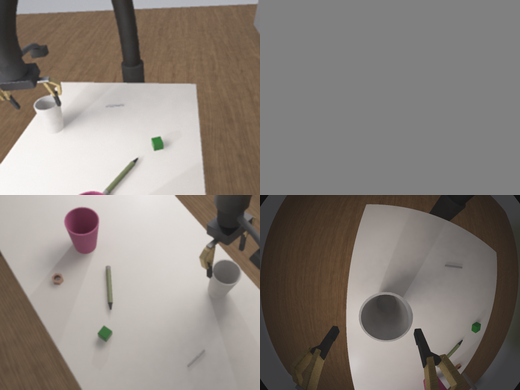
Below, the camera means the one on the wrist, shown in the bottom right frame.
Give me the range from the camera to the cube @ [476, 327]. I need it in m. around 0.206 metres
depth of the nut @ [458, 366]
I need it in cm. around 24.0 centimetres
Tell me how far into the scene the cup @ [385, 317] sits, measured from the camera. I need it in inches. around 7.5 inches
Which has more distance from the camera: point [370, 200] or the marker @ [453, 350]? point [370, 200]
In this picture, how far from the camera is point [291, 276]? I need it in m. around 1.088 metres
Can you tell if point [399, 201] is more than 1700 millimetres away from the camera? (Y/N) N
